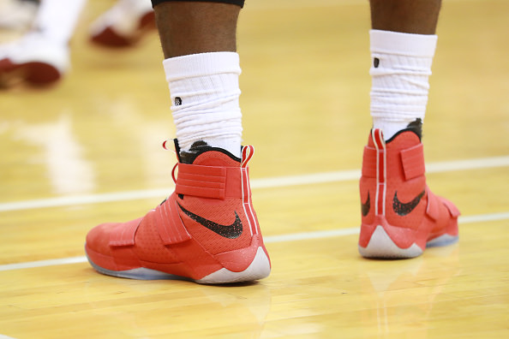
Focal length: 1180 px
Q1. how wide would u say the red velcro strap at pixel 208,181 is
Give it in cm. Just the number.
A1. 5.0

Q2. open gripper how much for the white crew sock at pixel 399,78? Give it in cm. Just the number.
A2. 10.2

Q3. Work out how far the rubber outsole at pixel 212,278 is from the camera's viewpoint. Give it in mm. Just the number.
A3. 1900

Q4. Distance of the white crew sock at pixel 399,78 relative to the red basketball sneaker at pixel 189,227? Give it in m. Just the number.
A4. 0.453

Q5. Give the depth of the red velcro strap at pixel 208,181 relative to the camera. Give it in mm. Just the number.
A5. 1901

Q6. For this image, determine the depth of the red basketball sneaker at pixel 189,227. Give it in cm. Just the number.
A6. 191.5

